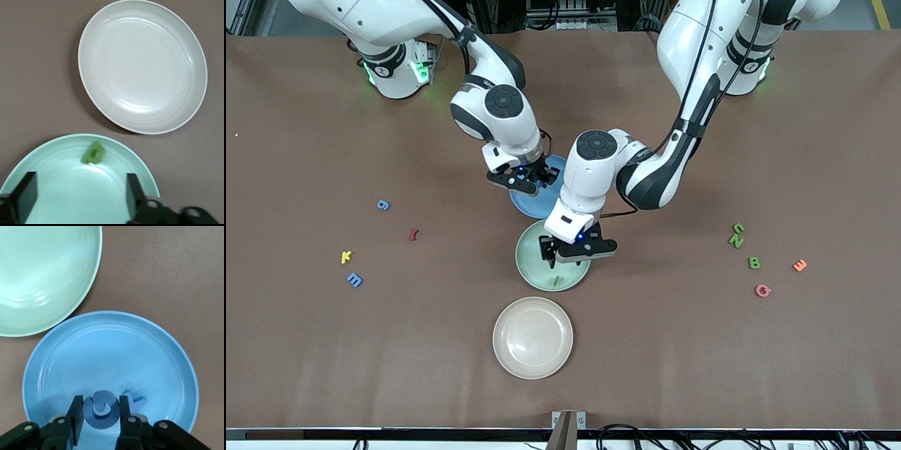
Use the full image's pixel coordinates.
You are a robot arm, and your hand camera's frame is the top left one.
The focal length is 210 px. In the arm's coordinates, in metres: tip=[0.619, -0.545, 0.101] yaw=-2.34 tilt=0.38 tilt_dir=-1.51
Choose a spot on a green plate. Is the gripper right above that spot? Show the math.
Green plate: pixel (56, 149)
Going straight down, the gripper lands at: (66, 173)
Offset right in the picture ≈ -0.014 m
Offset up in the picture ≈ 0.029 m
Picture right, in the arm's axes = (cos(yaw), sin(yaw)) = (cos(-2.34), sin(-2.34)) = (-0.696, -0.718)
Picture up, in the arm's axes = (-sin(yaw), cos(yaw)) = (0.718, -0.696)
Move = offset right · picture right + offset up · picture up = -0.014 · (-0.696, -0.718) + 0.029 · (0.718, -0.696) = (0.031, -0.010) m
Target = tip + move = (0.619, -0.545) + (0.031, -0.010) = (0.650, -0.555) m
Distance to move = √(0.031² + (-0.010)²) = 0.033 m
Lined up (within 0.02 m)? 0.033 ≥ 0.02, so no
